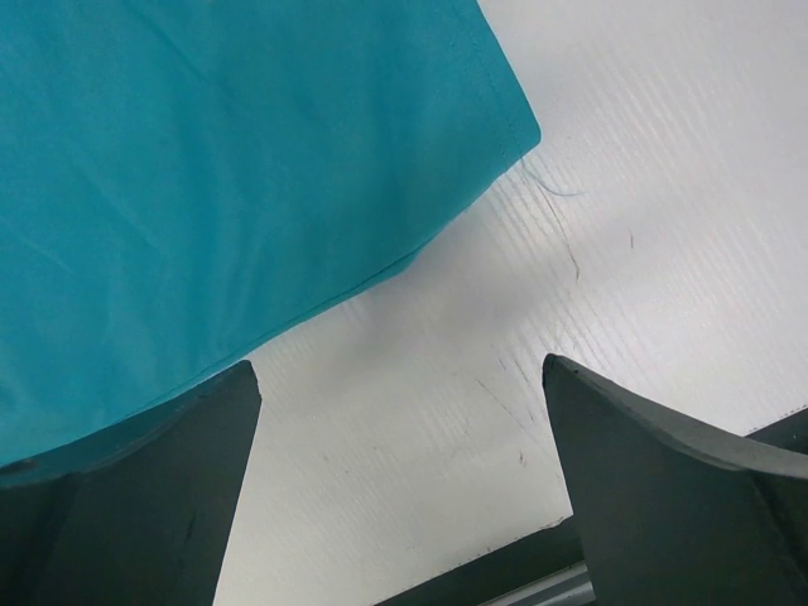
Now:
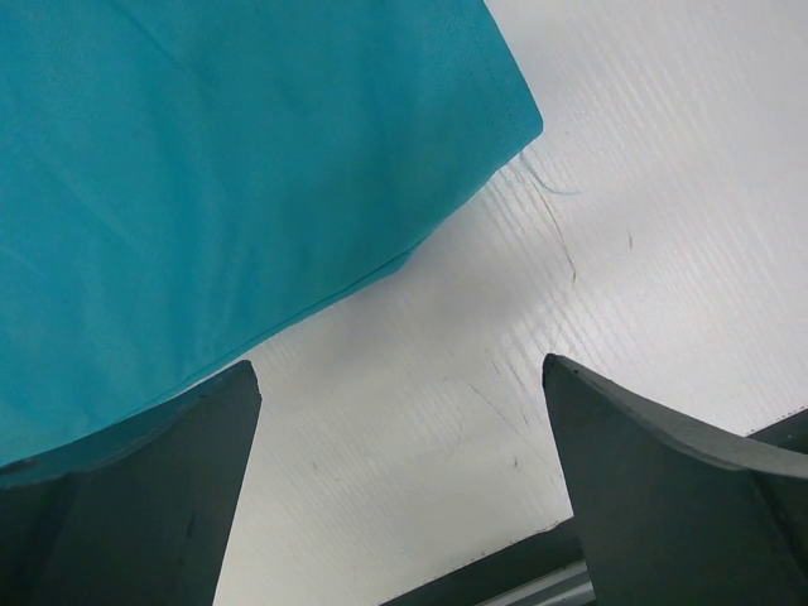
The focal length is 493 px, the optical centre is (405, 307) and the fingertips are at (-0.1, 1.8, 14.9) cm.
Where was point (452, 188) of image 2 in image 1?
[456, 193]
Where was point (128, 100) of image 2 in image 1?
[157, 110]
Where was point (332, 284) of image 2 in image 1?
[341, 283]
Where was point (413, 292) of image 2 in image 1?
[422, 289]
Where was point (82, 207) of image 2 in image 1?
[110, 208]
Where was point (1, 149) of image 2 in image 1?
[40, 154]
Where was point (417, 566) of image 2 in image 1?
[424, 560]
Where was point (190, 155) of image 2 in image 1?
[211, 162]
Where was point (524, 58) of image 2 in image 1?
[526, 70]
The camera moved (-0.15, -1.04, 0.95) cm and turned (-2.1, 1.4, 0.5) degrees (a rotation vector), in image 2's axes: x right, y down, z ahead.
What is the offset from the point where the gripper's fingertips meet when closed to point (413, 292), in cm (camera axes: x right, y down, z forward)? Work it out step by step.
In image 1: (422, 289)
Lens distortion: small
Without the rotation = (422, 289) rotated by (2.1, -1.4, -0.5) degrees = (410, 271)
Disparity in y = 271 − 292 = -21 px
Pixels from centre = 271 − 307 = -36 px
Depth = (focal length × move down − pixels from centre × move ahead) / disparity = (493 × (-1.04) − (-36) × 0.95) / (-21) = (-512.72 − (-34.2)) / (-21) = -478.52 / (-21) = 22.8 cm
Right of the camera = (x − centre x) × depth / focal length = (413 − 405) × 22.8 / 493 = 0.4 cm
Down from the camera = (y − centre y) × depth / focal length = (292 − 307) × 22.8 / 493 = -0.7 cm
From the fingertips = (right, down, depth) − fingertips = (0.4, -0.7, 22.8) − (-0.1, 1.8, 14.9) = (0.5, -2.5, 7.9) cm
Between the fingers? no
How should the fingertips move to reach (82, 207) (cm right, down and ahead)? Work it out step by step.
In image 1: (110, 208)
Lens distortion: small
Without the rotation = (110, 208) rotated by (2.1, -1.4, -0.5) degrees = (90, 190)
Disparity in y = 190 − 207 = -17 px
Pixels from centre = 190 − 307 = -117 px
Depth = (focal length × move down − pixels from centre × move ahead) / disparity = (493 × (-1.04) − (-117) × 0.95) / (-17) = (-512.72 − (-111.15)) / (-17) = -401.57 / (-17) = 23.6 cm
Right of the camera ≈ -15.7 cm
Down from the camera ≈ -4.8 cm
From the fingertips = (right, down, depth) − fingertips = (-15.7, -4.8, 23.6) − (-0.1, 1.8, 14.9) = (-15.6, -6.6, 8.7) cm
Between the fingers? no
